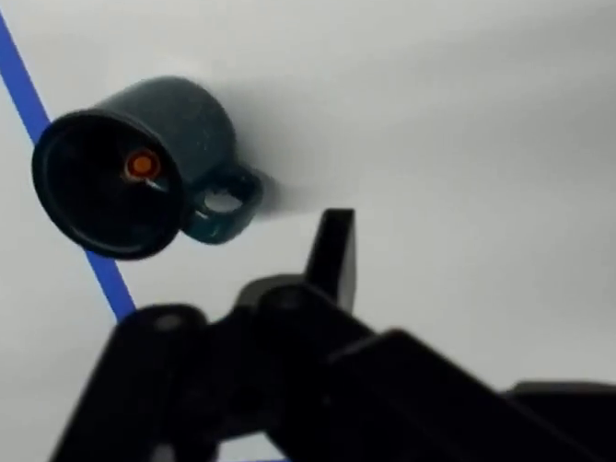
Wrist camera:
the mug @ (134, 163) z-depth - 40.1 centimeters
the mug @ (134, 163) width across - 13.1 centimeters
